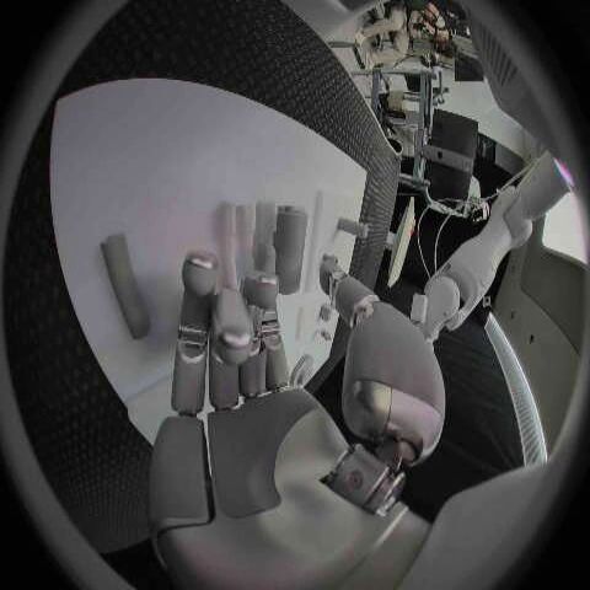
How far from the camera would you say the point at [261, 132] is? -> 10.3 centimetres.
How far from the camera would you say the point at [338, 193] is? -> 20.8 centimetres.
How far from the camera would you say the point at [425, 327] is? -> 28.6 centimetres.
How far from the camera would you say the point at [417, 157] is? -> 72.9 centimetres.
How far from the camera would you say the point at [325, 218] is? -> 19.5 centimetres.
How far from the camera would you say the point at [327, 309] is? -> 26.5 centimetres.
